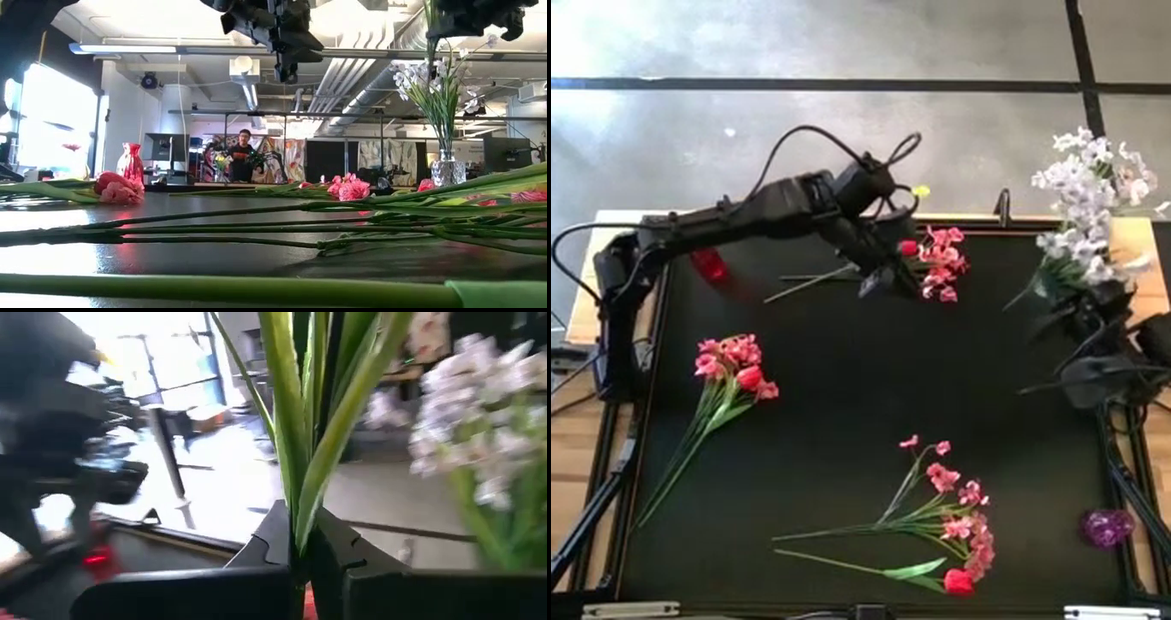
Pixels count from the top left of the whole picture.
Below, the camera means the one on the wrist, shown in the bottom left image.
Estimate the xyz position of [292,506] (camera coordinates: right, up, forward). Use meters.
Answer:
(0.004, -0.013, 0.087)

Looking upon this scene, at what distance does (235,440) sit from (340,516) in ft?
8.328

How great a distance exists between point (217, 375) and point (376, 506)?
3555mm

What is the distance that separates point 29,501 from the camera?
8.22 inches

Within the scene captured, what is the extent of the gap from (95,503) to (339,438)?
0.252 m

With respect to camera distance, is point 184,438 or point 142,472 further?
point 184,438

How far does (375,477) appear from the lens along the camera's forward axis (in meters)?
2.617

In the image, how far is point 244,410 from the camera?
4999 millimetres

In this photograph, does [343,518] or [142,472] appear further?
[343,518]

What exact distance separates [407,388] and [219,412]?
3047 mm

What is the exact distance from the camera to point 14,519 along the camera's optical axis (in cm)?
20.4

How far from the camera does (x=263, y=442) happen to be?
3.985 m

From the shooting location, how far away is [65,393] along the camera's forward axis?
0.758 feet

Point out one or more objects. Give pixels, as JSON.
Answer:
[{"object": "blossoms", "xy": [466, 407]}]

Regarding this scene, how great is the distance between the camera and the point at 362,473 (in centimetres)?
271.7

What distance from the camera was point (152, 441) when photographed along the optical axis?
2.552 meters

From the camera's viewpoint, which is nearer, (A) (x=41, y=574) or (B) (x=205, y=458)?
(A) (x=41, y=574)

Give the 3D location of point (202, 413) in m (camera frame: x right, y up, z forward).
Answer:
(-1.286, 0.864, 4.635)
